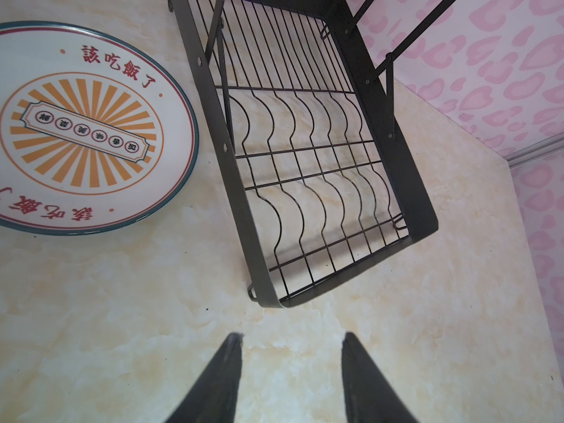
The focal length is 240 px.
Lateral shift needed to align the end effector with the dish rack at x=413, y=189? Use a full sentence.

Compared with the fingertips, the dish rack at x=413, y=189 sits off to the side by 19.2 cm to the right.

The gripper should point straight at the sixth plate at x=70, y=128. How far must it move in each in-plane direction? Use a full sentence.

Lining up the fingers on the sixth plate at x=70, y=128 means moving them 21.1 cm to the left and 5.2 cm up.

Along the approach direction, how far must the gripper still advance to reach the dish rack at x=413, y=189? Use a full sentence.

Looking down the gripper's axis, the fingertips are behind the dish rack at x=413, y=189 by 28.1 cm.

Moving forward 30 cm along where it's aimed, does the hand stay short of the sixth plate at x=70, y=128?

No

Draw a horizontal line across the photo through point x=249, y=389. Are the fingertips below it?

No.

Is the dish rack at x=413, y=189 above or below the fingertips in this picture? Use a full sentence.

In the picture, the dish rack at x=413, y=189 is above the fingertips.

